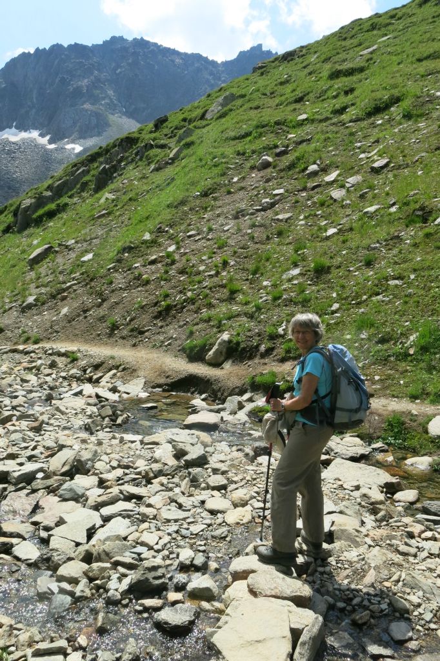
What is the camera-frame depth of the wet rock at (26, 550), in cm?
657.8
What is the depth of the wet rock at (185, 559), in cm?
630.5
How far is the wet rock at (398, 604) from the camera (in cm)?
530.1
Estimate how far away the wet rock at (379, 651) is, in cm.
482.0
